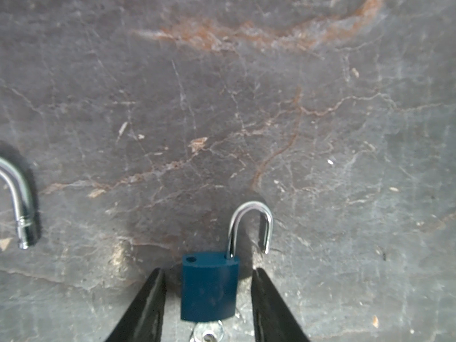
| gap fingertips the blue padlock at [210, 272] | 10 millimeters |
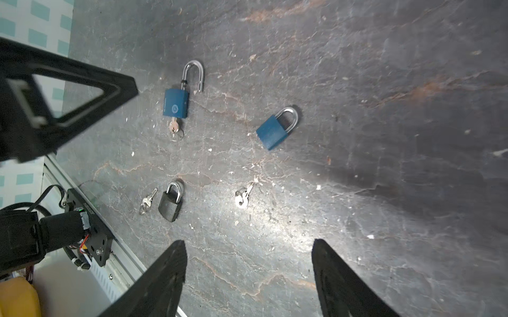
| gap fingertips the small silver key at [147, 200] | 250 millimeters |
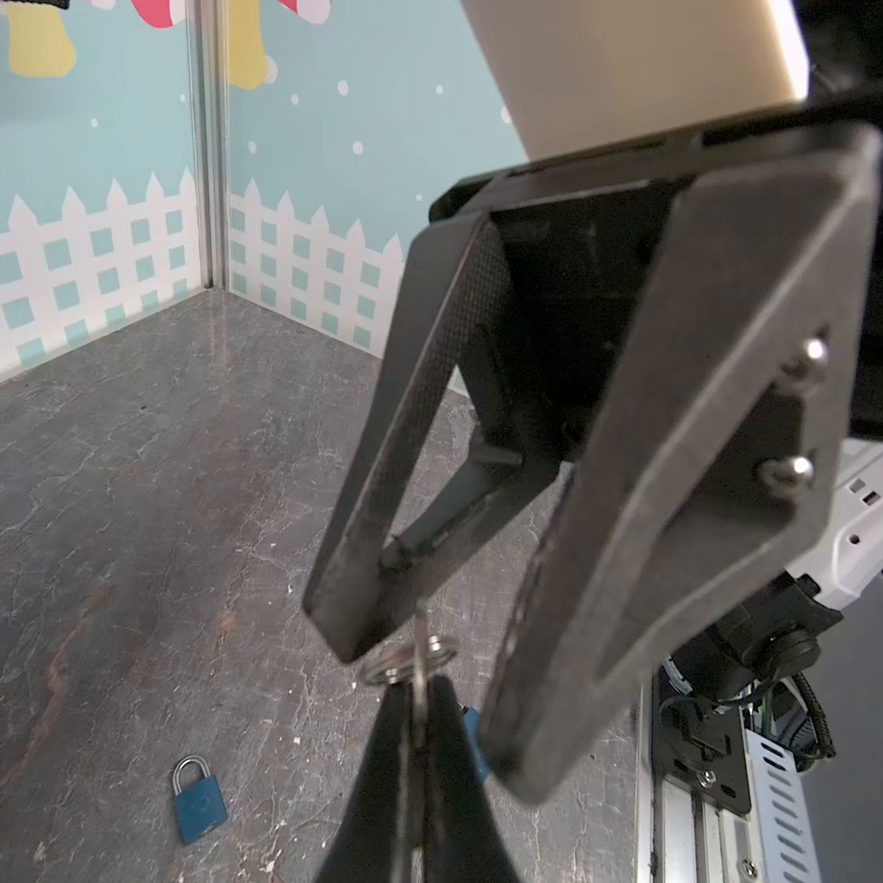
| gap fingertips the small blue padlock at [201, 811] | 290 millimeters |
